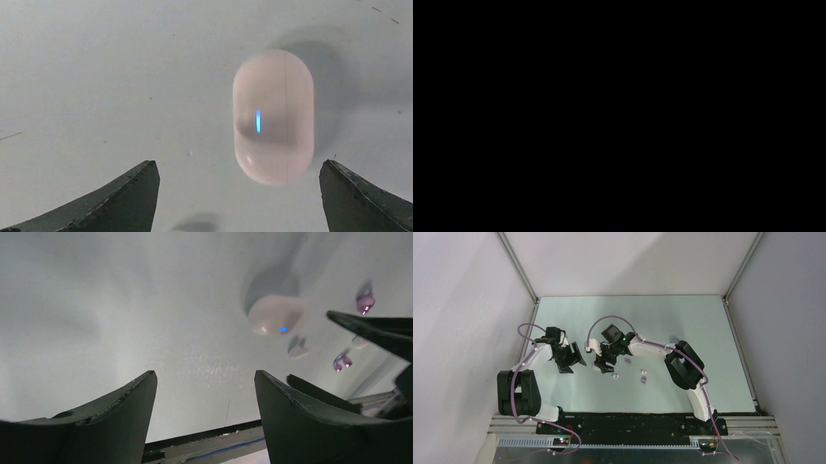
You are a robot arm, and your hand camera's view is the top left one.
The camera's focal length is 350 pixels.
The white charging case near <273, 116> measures 4.3 cm across.
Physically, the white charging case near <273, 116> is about 7.3 cm in length.
